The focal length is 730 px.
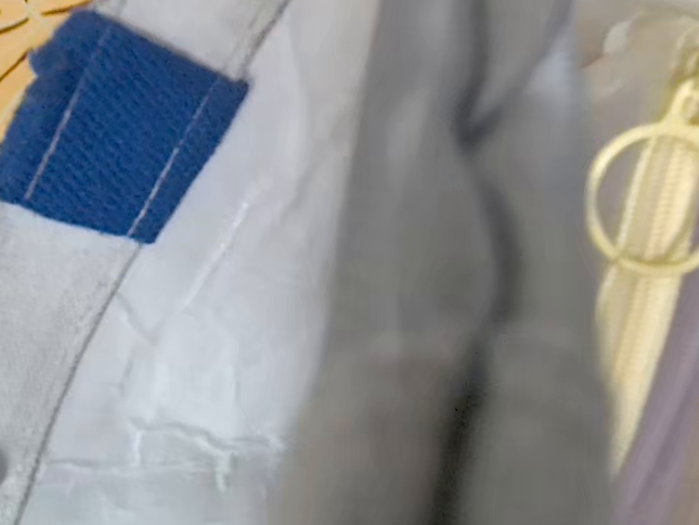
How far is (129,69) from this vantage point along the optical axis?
0.139 metres

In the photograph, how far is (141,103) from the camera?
144mm

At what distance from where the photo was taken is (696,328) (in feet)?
0.408

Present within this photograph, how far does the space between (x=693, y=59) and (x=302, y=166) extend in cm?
8.5

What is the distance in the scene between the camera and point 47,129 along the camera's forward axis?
13.9 centimetres

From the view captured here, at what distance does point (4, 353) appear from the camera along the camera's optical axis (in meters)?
0.158

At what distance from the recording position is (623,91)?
0.126 metres

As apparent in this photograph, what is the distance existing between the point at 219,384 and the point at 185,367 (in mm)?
12

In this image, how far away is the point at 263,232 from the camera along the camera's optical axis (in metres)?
0.174

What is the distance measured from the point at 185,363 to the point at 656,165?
0.401 feet

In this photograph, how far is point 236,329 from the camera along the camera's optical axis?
7.38 inches

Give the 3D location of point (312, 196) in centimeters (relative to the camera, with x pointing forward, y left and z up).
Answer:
(17.1, 0.8, 1.5)

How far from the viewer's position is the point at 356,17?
147mm

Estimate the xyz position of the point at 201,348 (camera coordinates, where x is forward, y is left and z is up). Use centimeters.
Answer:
(18.7, 3.7, -2.0)

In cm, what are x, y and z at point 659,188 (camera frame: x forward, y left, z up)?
(11.8, -5.2, 1.2)

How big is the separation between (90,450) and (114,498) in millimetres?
15
